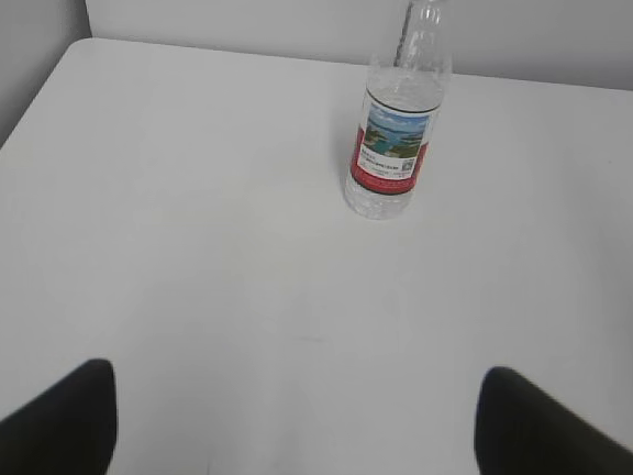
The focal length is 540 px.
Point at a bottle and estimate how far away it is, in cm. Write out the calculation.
Pixel: (410, 66)
Opposite edges: (365, 95), (435, 117)
Size in pixels = √((435 − 365)² + (117 − 95)²) = 73 px
Physical size ≈ 5.8 cm
Depth = focal length × physical size ÷ size in pixels = 540 × 5.8 ÷ 73 = 42.9 cm
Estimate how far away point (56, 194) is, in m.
0.504
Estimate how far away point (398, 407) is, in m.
0.380
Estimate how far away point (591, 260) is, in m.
0.492
